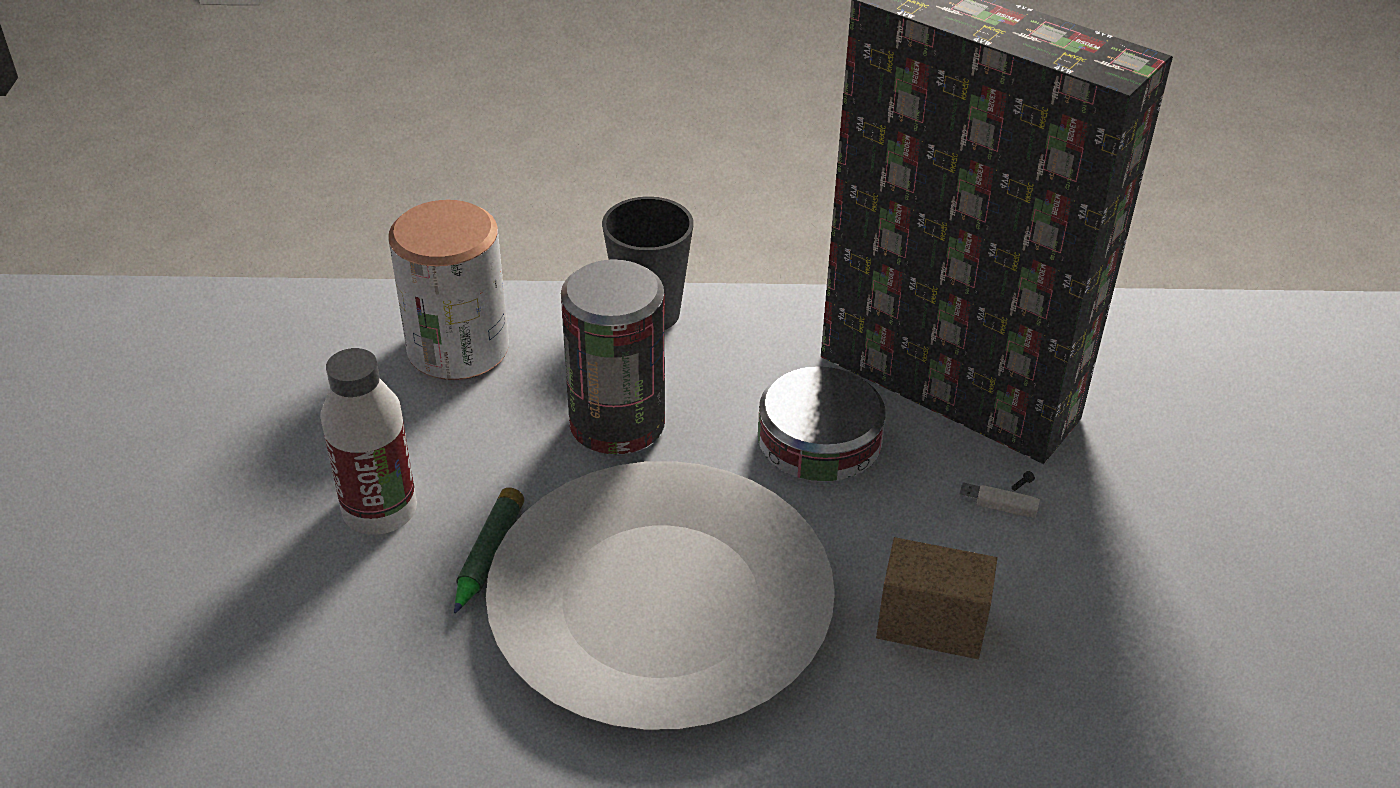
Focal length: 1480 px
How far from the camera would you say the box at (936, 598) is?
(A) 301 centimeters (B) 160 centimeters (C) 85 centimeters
(C) 85 centimeters

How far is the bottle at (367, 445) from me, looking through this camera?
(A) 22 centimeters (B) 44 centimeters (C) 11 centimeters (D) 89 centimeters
(D) 89 centimeters

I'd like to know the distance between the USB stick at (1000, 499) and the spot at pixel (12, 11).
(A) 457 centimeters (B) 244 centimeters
(B) 244 centimeters

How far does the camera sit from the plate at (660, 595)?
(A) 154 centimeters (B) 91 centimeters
(B) 91 centimeters

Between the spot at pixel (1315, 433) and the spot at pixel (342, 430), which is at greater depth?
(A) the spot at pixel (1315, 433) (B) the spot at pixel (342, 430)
(A) the spot at pixel (1315, 433)

